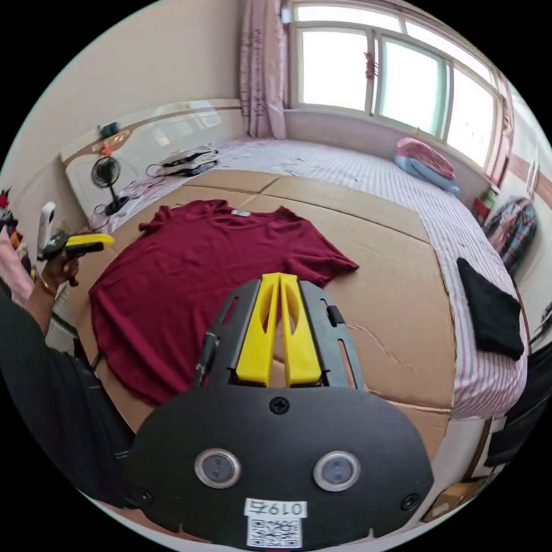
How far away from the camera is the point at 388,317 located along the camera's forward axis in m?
0.280

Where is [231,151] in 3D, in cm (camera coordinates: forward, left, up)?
(125.7, 41.5, 114.0)

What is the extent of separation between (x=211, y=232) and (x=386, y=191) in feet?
3.033

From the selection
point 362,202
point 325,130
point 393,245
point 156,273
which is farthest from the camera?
point 325,130

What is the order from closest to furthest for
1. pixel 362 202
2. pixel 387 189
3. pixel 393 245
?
pixel 393 245
pixel 362 202
pixel 387 189

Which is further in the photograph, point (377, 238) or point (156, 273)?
point (377, 238)

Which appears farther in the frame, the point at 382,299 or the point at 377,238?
the point at 377,238

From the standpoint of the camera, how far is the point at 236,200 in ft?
1.939

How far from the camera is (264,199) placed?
1.923 feet

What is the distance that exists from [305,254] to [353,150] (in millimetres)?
1901

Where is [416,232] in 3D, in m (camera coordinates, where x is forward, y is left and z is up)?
(0.475, -0.520, 0.160)

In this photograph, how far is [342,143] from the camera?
1512mm

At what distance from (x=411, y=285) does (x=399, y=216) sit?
0.376 metres

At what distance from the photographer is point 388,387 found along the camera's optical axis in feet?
0.650

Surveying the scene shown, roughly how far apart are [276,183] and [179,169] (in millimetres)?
755

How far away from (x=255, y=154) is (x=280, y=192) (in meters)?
0.897

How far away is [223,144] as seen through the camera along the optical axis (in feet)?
4.790

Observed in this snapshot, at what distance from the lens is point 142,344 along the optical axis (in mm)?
246

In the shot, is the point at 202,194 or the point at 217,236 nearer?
the point at 217,236

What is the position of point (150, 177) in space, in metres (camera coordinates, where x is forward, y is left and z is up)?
(0.915, 0.950, 0.732)

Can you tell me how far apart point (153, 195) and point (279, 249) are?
2.888 ft

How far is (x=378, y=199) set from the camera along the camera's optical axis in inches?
24.40

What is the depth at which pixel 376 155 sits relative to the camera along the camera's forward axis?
4.577 ft
